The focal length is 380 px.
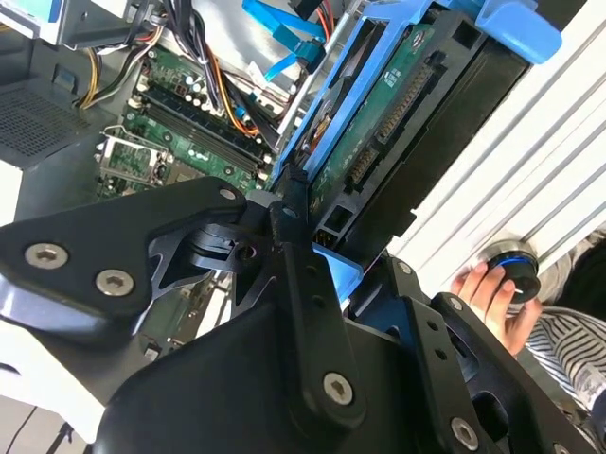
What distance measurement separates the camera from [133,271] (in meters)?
0.073

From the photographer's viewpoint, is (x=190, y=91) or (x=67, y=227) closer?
(x=67, y=227)

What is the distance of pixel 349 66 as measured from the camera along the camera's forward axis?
0.171 m

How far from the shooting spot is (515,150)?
0.406 m

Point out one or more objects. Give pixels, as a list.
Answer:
- blue ring [512, 260]

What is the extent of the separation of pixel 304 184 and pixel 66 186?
0.333m

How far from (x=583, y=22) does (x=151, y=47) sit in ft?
1.337

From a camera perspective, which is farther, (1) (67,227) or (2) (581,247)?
(2) (581,247)

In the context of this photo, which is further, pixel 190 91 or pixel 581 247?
pixel 581 247

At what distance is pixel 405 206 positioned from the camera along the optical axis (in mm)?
118

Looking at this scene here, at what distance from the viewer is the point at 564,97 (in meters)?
0.374

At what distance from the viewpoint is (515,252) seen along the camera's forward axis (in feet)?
1.478

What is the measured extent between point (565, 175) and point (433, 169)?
39.9cm

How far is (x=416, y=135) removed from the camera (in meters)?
0.108

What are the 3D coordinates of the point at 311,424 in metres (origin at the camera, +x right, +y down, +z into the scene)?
(0.002, 0.033, 0.061)

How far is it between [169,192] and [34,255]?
0.129ft

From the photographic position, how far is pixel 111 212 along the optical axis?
8.5cm

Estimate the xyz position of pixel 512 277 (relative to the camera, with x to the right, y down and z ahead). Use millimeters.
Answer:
(247, 62, 435)
